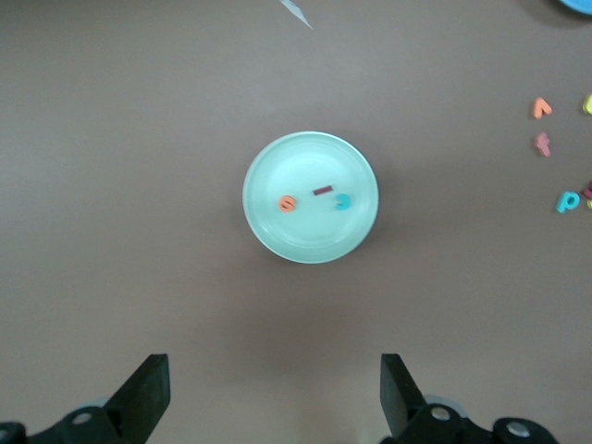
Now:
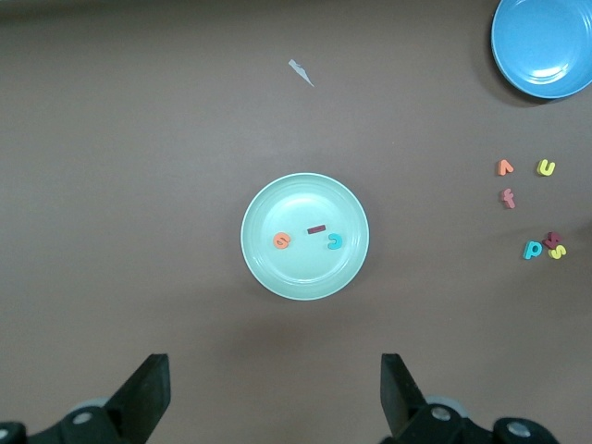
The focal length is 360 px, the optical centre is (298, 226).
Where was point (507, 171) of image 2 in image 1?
[543, 112]
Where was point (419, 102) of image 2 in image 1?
[437, 35]
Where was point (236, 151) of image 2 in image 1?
[232, 111]
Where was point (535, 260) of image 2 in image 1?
[570, 213]
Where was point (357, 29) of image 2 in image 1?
out of view
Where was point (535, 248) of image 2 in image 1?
[570, 200]
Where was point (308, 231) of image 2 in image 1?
[314, 193]
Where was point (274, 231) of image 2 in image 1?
[278, 194]
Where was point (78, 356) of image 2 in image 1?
[108, 317]
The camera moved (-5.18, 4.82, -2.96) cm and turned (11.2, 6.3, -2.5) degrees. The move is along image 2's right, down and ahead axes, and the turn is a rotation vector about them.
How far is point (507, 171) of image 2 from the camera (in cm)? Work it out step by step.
Same point in image 1: (543, 112)
Lens distortion: small
Without the rotation = (543, 112) rotated by (-11.2, -6.3, 2.5) degrees = (484, 199)
Shift in y = 199 - 171 = 28 px
Pixels from centre = 199 - 226 = -27 px
Depth = (focal length * move down - pixels from centre * move ahead) / shift = (360 * 4.82 - (-27) * (-2.96)) / 28 = (1735.2 - 79.92) / 28 = 1655.28 / 28 = 59.1 cm
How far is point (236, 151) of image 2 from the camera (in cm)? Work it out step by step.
Same point in image 1: (232, 111)
Lens distortion: small
Without the rotation = (232, 111) rotated by (-11.2, -6.3, 2.5) degrees = (197, 179)
Shift in x = 197 - 236 = -39 px
Pixels from centre = 197 - 298 = -101 px
Depth = (focal length * move right - pixels from centre * move ahead) / shift = (360 * (-5.18) - (-101) * (-2.96)) / (-39) = (-1864.8 - 298.96) / (-39) = -2163.76 / (-39) = 55.5 cm
